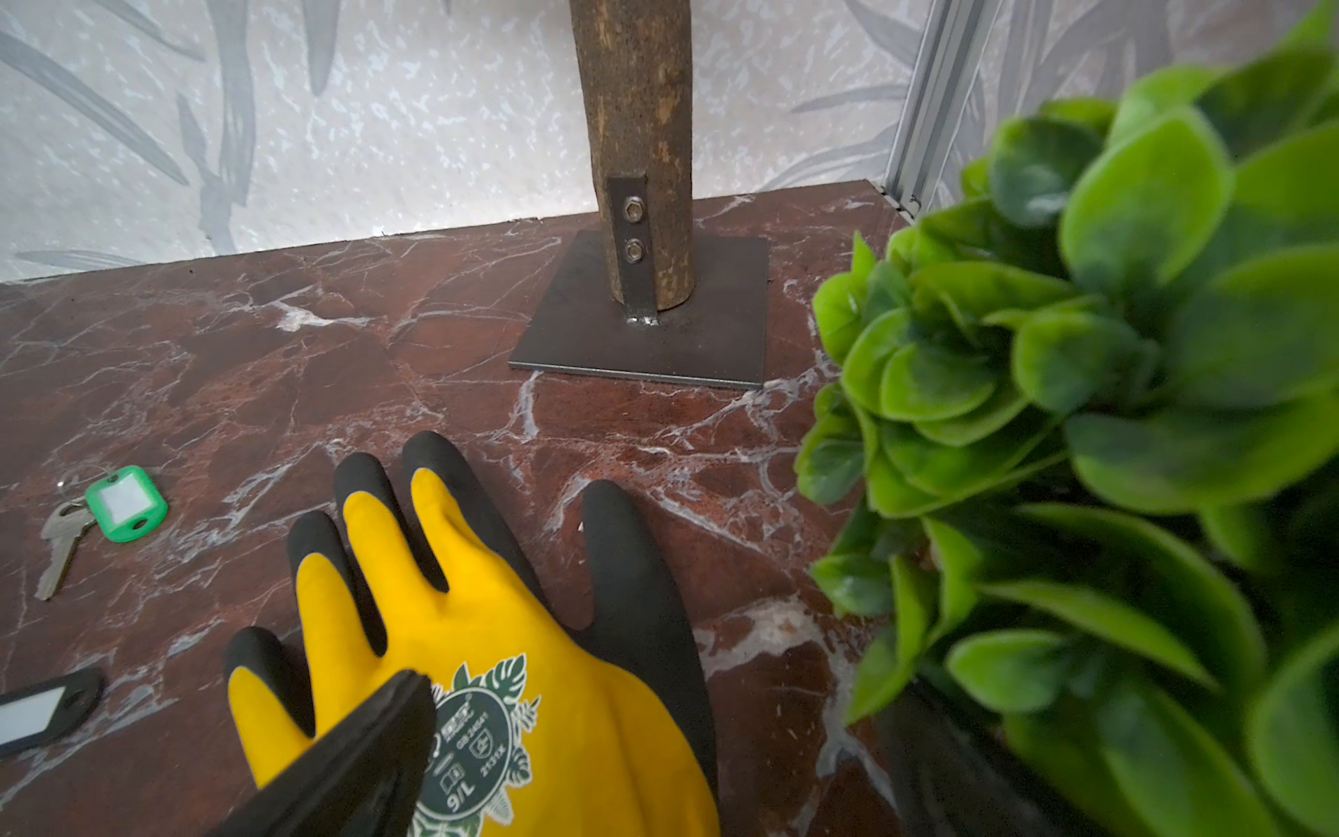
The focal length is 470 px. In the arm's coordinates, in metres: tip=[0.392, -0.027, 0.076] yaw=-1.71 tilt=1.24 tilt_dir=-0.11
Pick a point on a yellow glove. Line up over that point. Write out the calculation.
Yellow glove: pixel (508, 637)
Where the gripper would land: (667, 740)
Offset right in the image: about -0.047 m
Offset up in the image: about 0.025 m
Image right, in the arm's axes = (cos(yaw), sin(yaw)) = (cos(-1.71), sin(-1.71)) = (-0.139, -0.990)
Image up, in the arm's axes = (-sin(yaw), cos(yaw)) = (0.990, -0.139)
Move = offset right * image right + offset up * image up = -0.047 * (-0.139, -0.990) + 0.025 * (0.990, -0.139) = (0.031, 0.043) m
Target = tip + move = (0.392, -0.027) + (0.031, 0.043) = (0.423, 0.016) m
Distance to move = sqrt(0.031^2 + 0.043^2) = 0.053 m
Lined up before the move (within 0.02 m)? 0.053 >= 0.02, so no
